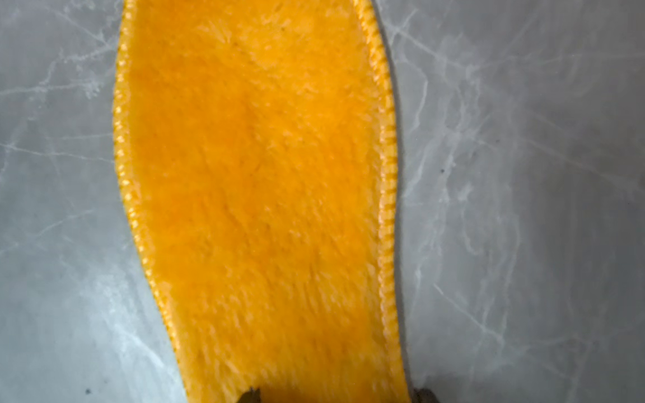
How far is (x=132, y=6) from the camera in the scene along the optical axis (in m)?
0.113

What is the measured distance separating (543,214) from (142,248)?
11.2 centimetres

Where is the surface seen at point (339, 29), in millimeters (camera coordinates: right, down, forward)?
(5, -47, 110)

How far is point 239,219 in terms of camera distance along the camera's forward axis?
0.105 m

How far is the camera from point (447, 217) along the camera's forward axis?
0.105 metres

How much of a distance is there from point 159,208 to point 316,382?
0.061m

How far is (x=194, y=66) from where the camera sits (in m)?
0.111

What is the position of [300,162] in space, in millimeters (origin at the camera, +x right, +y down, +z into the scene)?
(-6, -10, 107)

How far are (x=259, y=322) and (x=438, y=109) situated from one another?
0.075 metres

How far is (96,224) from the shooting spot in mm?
113

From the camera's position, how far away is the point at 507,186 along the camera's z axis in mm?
104

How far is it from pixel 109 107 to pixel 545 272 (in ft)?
0.438

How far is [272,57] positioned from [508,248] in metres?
0.084

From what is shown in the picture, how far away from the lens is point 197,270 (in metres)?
0.104

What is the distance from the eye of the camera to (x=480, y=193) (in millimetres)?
104

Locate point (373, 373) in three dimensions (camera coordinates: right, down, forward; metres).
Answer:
(0.014, 0.042, 0.099)

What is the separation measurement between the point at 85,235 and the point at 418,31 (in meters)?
0.112

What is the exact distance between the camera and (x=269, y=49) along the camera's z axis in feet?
0.362
